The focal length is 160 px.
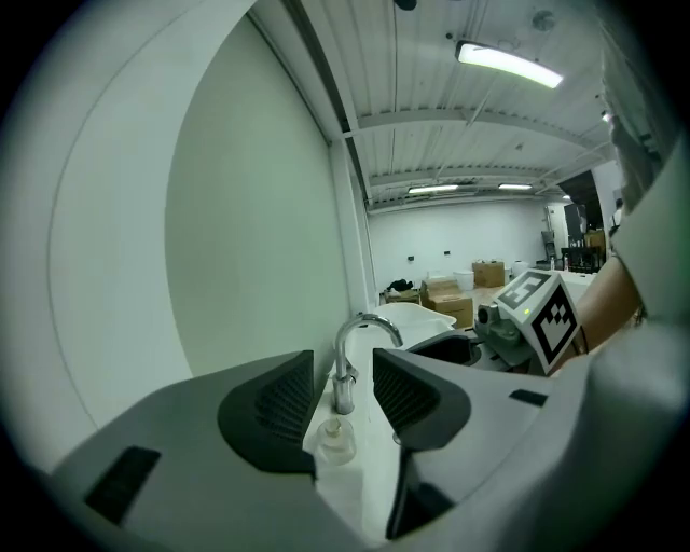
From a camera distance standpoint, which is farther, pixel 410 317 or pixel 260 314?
pixel 410 317

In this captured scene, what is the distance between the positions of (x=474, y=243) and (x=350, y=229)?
4.991m

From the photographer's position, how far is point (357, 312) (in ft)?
5.552

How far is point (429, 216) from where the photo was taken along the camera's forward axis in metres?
4.559

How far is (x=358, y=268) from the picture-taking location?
165.1cm

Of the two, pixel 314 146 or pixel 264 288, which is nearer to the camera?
pixel 264 288

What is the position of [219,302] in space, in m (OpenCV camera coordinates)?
(-0.266, 0.062, 0.292)

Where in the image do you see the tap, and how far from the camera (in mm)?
(344, 392), 325 mm

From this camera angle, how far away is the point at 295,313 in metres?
0.604

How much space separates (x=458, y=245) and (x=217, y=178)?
18.947 feet

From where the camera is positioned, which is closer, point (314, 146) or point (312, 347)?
point (312, 347)

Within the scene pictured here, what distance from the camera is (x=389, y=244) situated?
488.4 cm

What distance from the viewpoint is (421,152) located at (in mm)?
2313

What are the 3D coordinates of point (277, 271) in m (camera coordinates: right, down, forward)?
(-0.227, -0.007, 0.528)

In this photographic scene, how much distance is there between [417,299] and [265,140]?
2.418 meters

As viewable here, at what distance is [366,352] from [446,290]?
226.8 centimetres

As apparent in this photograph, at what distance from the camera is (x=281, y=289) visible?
53.9 centimetres

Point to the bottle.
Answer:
(335, 441)

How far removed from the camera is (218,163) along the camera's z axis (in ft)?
0.970
